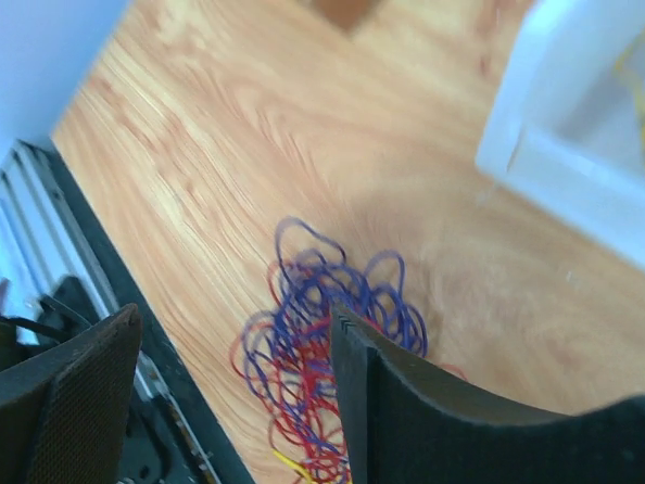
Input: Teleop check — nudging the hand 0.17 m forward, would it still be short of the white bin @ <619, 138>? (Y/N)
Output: N.
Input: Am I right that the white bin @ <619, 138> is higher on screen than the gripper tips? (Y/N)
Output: Y.
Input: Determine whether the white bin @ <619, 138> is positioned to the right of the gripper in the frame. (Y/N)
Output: Y.
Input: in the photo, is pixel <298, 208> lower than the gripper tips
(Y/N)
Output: N.
